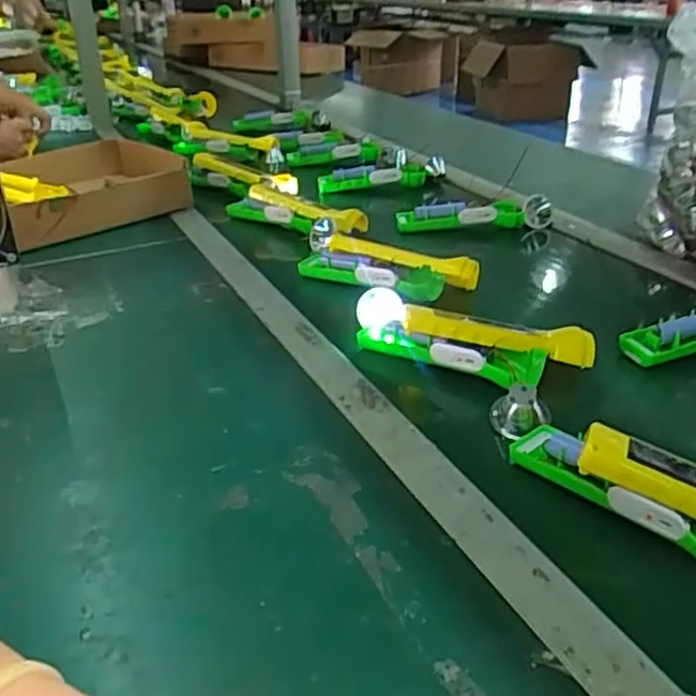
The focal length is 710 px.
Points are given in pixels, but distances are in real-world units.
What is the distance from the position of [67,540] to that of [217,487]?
9.7 cm

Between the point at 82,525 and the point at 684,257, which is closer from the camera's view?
the point at 82,525

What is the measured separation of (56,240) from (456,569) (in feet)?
2.283

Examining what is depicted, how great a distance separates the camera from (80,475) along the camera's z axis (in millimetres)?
486

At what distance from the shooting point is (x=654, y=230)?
0.835 m

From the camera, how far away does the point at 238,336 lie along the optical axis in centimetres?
66.2

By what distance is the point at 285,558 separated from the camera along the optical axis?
16.48 inches

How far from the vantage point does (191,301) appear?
28.91 inches

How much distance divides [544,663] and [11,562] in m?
0.309

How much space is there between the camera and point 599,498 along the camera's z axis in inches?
17.60

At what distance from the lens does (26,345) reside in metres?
0.665

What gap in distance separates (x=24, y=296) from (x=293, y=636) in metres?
0.533

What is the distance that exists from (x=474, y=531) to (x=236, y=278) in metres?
0.439

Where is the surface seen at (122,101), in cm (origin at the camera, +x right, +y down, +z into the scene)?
(-53.4, -58.4, 167.1)

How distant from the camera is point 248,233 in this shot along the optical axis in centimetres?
97.9

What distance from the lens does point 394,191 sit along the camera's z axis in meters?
1.096

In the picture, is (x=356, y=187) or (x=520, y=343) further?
(x=356, y=187)

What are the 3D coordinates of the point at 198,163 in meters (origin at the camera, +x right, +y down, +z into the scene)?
(-0.232, -0.286, 1.094)

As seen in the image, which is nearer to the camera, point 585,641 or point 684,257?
point 585,641

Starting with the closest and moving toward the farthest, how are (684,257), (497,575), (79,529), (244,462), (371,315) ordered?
(497,575) → (79,529) → (244,462) → (371,315) → (684,257)

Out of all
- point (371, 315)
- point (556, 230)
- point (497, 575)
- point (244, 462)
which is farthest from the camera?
point (556, 230)

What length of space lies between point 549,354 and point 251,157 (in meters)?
0.801

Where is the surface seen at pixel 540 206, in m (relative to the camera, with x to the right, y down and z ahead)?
(0.251, -0.185, 0.920)
